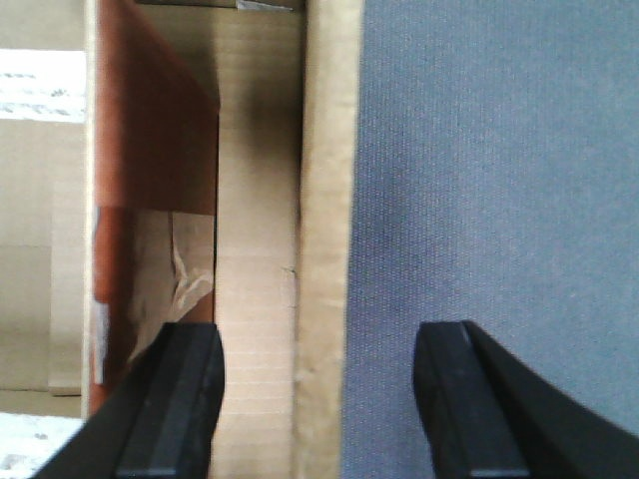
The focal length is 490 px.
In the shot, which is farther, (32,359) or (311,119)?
(32,359)

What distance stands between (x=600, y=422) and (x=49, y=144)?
0.846ft

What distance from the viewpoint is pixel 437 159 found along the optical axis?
26.5 centimetres

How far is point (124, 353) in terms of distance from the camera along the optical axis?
11.7 cm

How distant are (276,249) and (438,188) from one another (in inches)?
3.68

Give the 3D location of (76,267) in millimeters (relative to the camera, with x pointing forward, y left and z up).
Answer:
(254, 124, -23)

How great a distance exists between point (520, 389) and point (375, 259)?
188mm

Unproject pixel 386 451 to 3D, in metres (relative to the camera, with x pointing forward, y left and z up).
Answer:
(0.266, -0.036, -0.123)

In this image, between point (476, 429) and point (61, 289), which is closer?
point (476, 429)

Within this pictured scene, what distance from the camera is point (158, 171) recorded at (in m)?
0.142

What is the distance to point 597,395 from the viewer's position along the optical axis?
0.265 meters

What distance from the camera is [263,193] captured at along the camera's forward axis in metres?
0.264

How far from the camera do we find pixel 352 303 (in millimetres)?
266

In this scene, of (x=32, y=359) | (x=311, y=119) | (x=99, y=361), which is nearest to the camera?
(x=311, y=119)

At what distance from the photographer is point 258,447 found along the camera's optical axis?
0.257 m

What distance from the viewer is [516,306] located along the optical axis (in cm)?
26.6

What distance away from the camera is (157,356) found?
9.5 centimetres

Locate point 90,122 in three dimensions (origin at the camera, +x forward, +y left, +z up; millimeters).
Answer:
(103, 48, 21)

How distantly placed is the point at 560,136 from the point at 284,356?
0.620 feet

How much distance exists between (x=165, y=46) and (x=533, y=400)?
12.9 cm

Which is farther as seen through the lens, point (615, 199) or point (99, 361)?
point (615, 199)

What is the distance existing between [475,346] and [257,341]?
0.180 metres

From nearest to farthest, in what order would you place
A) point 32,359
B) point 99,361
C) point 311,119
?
point 311,119, point 99,361, point 32,359
